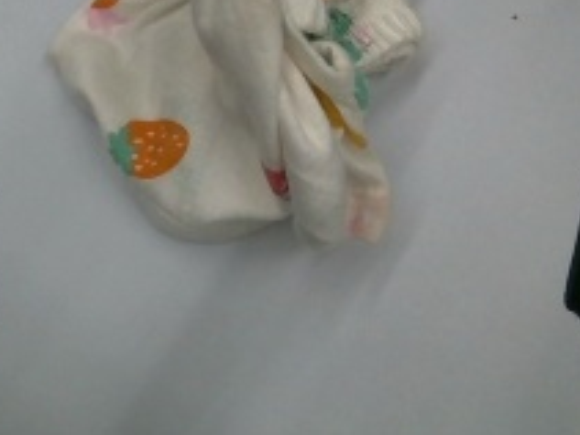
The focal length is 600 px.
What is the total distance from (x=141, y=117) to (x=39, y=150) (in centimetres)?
4.4

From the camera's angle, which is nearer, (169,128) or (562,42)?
(169,128)

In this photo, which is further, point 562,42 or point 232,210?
point 562,42

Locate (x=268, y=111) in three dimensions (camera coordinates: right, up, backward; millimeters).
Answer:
(-6, 27, -154)

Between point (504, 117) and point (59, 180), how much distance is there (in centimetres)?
16.3

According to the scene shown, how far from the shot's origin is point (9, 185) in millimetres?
204

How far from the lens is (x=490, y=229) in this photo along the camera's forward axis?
216 millimetres

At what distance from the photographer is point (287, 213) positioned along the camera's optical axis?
185 mm

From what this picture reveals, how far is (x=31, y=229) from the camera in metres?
0.202

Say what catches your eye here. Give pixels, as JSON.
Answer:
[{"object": "cloth", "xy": [243, 114]}]

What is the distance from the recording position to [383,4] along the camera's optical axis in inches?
7.88

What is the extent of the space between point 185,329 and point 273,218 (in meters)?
0.050

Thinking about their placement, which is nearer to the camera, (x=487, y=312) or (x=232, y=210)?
(x=232, y=210)

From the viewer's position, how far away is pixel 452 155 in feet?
0.720

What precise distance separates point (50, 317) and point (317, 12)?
0.132 meters

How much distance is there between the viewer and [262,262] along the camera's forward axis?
0.680 ft

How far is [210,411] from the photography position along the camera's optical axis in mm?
198

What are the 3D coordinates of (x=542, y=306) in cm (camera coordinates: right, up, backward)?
(8.5, -3.0, -21.3)
